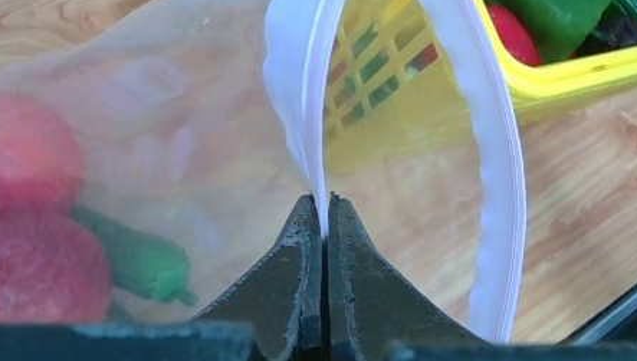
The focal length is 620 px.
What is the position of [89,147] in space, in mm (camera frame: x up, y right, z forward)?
(20, -133, 362)

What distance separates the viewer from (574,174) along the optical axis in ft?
1.766

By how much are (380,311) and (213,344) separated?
0.052 m

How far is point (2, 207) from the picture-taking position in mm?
316

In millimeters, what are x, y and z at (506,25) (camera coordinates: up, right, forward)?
(101, 122, 394)

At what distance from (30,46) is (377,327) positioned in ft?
1.311

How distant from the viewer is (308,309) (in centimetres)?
8.9

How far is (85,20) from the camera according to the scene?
426 mm

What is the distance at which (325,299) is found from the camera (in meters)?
0.097

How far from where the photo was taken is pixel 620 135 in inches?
22.49

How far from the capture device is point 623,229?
1.775 ft

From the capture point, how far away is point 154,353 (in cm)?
3.4

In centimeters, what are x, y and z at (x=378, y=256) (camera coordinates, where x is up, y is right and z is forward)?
(-1.3, 1.0, 10.8)

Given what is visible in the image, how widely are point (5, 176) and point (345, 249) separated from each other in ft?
0.873

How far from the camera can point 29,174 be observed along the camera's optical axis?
1.063 feet

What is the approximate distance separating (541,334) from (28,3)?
0.444 metres
